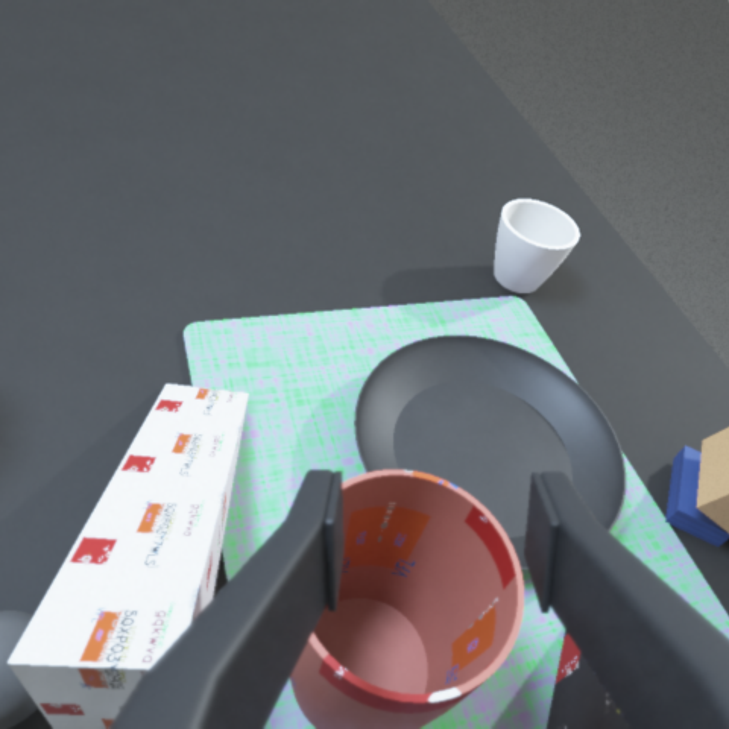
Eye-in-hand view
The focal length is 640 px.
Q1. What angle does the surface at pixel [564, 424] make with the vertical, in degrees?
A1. ~63 degrees.

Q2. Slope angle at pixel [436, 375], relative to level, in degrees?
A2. ~27 degrees.

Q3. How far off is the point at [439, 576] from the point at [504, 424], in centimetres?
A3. ~13 centimetres.

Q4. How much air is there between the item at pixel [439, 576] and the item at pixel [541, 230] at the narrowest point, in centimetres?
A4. ~24 centimetres.

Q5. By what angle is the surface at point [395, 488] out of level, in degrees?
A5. ~89 degrees.

